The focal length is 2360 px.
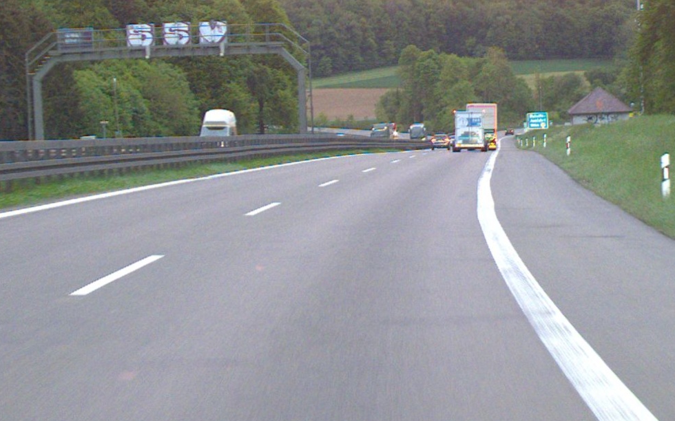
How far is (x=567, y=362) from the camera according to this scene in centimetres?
1536

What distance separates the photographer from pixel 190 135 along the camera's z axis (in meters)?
66.8

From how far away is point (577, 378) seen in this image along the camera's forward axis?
47.3ft

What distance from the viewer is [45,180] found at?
4758 centimetres

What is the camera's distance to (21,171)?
43.4 meters

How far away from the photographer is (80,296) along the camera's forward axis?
20.7m

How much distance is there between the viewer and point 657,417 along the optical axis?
41.2 feet

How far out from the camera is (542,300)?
68.2 ft
